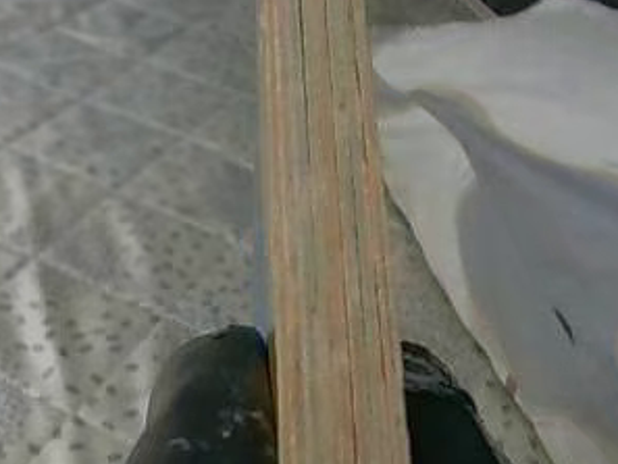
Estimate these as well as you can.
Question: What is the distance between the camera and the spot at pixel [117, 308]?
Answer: Approximately 53.8 centimeters

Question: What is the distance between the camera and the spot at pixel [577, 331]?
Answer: Approximately 48.5 centimeters

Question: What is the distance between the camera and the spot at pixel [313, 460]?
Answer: Approximately 6.3 centimeters

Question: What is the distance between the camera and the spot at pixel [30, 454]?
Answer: Approximately 43.9 centimeters

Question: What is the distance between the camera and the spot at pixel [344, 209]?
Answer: Approximately 7.7 centimeters

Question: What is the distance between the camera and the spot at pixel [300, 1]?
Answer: Approximately 9.7 centimeters

